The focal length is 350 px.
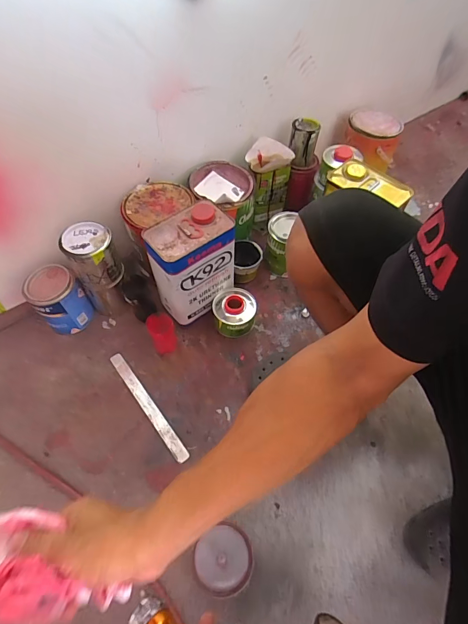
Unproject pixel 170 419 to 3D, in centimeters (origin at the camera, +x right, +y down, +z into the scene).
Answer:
(-13.3, 22.5, 74.2)

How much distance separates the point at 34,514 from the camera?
1.090ft

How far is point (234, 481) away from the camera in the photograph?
321mm

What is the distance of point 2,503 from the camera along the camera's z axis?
25.71 inches

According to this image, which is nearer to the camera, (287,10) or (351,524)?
(351,524)

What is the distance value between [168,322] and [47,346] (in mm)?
306

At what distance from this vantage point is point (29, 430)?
727 millimetres

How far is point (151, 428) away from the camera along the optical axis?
0.733m

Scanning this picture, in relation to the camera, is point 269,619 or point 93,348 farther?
point 93,348

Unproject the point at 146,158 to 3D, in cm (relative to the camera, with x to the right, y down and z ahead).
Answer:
(-19.7, -34.4, 79.6)

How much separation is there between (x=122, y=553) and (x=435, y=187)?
1.319 meters

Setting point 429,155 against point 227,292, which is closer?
point 227,292

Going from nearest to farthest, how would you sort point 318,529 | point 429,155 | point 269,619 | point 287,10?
point 269,619, point 318,529, point 287,10, point 429,155

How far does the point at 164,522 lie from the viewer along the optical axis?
31.1 centimetres

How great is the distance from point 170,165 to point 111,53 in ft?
0.822

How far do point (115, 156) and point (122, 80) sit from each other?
0.154 m

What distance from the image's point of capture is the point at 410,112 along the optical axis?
4.659 ft

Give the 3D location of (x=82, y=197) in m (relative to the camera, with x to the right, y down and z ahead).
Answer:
(-0.342, -0.257, 0.798)

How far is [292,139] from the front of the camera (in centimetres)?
94.0

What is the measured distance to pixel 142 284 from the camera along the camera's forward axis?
0.812 meters

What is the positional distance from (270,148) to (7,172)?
601 mm

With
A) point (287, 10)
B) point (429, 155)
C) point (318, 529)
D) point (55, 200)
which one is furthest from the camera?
point (429, 155)

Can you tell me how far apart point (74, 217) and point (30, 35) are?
0.344 metres
